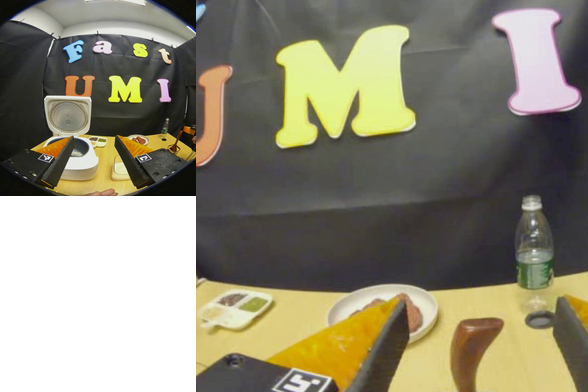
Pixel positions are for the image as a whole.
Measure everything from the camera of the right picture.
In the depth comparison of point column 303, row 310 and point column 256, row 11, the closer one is point column 303, row 310.
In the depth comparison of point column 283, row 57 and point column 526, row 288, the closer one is point column 526, row 288.
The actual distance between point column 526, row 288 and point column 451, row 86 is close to 503mm.
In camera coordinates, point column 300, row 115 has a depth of 744mm.
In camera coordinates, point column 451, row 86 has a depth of 659mm.
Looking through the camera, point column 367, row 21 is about 690mm away.
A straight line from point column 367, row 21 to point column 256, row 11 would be 370mm long.
